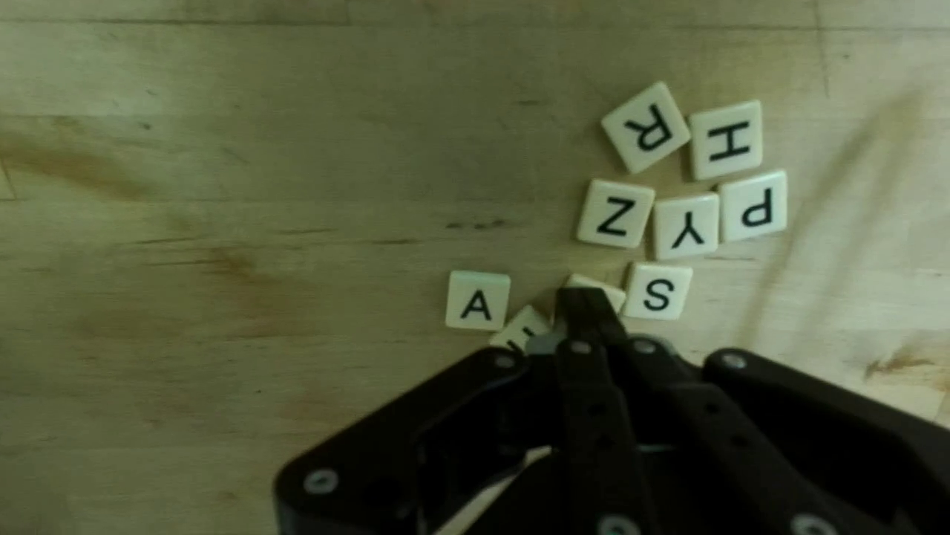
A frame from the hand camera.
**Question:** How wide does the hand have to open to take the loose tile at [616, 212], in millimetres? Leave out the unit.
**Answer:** 20

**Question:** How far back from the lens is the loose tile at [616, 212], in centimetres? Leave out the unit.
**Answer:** 15.9

